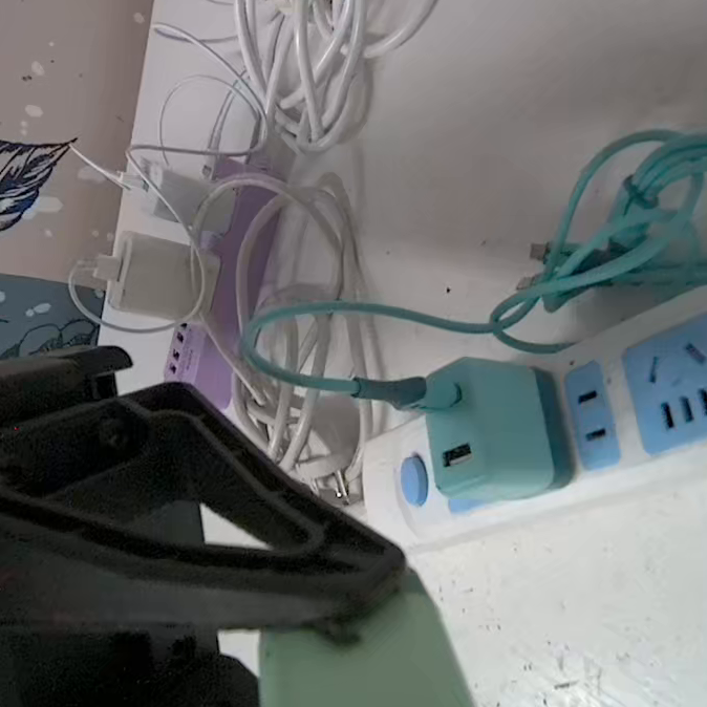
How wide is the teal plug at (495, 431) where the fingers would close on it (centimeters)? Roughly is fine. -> 5 cm
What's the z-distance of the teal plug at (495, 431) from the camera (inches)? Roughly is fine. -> 9 in
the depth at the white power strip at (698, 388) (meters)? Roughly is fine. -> 0.21 m
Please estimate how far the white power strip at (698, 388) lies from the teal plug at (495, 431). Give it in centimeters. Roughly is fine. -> 6 cm
